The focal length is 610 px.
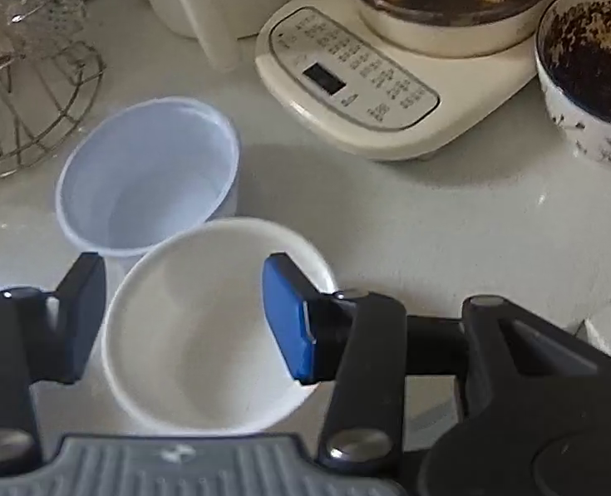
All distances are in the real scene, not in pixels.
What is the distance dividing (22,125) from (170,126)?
0.525 ft

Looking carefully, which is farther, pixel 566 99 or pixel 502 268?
pixel 502 268

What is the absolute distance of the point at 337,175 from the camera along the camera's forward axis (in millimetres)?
384

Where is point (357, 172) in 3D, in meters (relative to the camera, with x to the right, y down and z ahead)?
(0.032, -0.046, 0.382)

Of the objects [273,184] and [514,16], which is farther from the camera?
[273,184]

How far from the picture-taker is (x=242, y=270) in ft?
1.096

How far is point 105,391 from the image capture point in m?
0.335

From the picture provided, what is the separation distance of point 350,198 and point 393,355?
29.4 centimetres

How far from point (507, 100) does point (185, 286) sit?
0.722 feet

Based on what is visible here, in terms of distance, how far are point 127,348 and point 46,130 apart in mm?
228

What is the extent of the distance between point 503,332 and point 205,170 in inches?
12.88

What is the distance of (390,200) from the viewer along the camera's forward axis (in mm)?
367

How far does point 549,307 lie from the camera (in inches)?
12.36

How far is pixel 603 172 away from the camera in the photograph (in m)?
0.345

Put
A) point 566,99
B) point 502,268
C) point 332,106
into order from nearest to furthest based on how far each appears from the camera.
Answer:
point 566,99, point 502,268, point 332,106

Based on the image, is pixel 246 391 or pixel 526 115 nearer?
pixel 246 391

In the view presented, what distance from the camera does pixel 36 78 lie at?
0.485m

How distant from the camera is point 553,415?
2.64 inches

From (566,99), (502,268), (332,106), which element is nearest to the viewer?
(566,99)

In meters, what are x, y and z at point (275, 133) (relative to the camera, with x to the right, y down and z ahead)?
(-0.020, -0.078, 0.411)

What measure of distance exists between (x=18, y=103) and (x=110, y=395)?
28.2 centimetres

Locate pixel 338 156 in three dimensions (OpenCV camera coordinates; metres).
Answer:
(0.022, -0.058, 0.391)

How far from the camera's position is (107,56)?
490mm
